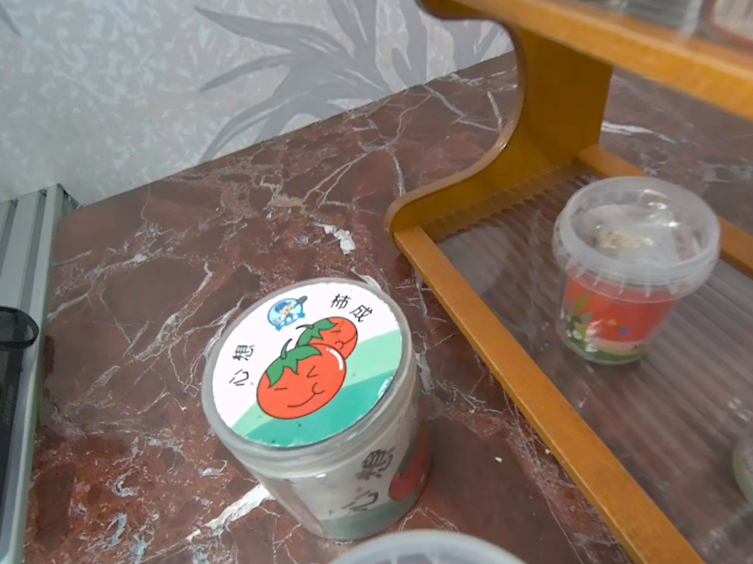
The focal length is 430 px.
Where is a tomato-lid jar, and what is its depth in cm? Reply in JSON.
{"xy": [312, 386], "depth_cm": 15.9}
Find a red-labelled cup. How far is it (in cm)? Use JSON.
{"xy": [638, 233], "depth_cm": 19.8}
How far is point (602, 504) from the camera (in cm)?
18.1
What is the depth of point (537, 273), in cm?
30.0
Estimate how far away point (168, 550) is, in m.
0.216
